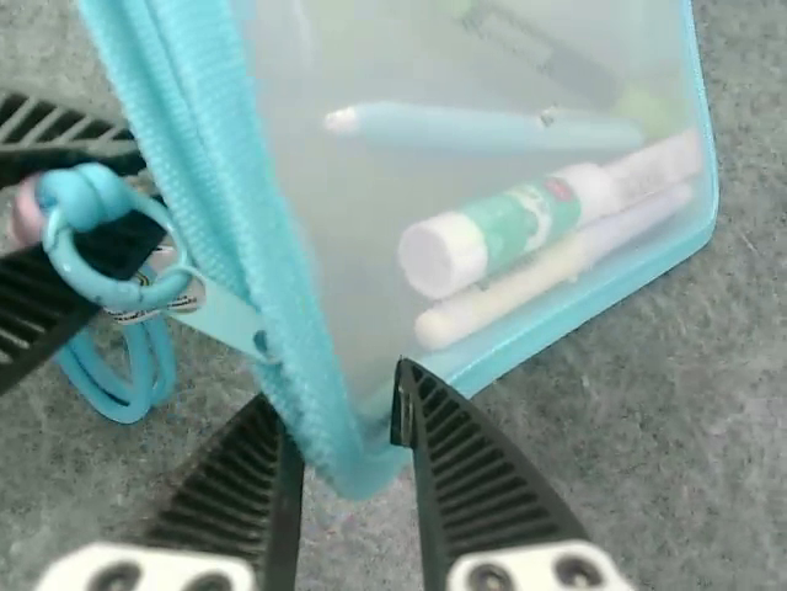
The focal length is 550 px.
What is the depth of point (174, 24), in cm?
8.5
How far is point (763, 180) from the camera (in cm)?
23.1
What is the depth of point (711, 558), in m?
0.21
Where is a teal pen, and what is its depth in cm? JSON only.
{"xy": [389, 123], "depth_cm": 15.9}
